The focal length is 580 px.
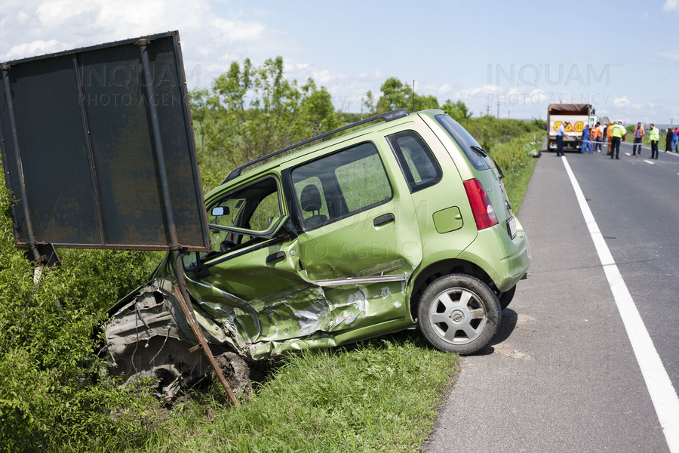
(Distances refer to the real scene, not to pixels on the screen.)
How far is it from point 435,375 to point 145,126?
9.42 ft

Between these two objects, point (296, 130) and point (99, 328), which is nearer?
point (99, 328)

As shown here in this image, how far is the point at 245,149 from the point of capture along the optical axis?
18250 millimetres

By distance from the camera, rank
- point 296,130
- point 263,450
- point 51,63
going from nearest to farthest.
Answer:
point 263,450 → point 51,63 → point 296,130

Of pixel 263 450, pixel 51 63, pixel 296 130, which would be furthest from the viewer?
pixel 296 130

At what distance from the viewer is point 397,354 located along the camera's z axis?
188 inches

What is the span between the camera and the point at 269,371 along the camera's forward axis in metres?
5.38

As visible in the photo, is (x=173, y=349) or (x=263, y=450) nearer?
(x=263, y=450)

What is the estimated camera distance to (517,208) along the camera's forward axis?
12.7 metres

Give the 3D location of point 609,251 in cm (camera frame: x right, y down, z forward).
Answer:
(385, 36, 834)

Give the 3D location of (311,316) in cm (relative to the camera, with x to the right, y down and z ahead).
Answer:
(-23, 76, 495)

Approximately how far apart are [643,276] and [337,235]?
4.19 meters

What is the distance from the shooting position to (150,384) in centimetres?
477

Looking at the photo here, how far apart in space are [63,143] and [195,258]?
1413 mm

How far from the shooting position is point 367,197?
4.90 meters

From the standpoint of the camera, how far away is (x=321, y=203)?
4984 mm

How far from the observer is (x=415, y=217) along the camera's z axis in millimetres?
4738

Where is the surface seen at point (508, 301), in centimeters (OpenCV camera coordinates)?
(165, 73, 568)

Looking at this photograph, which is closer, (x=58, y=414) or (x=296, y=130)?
(x=58, y=414)

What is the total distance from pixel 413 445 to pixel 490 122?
2410 inches

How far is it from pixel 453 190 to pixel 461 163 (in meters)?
0.24

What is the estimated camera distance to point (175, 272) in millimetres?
4812

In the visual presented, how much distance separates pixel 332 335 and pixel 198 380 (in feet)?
4.11
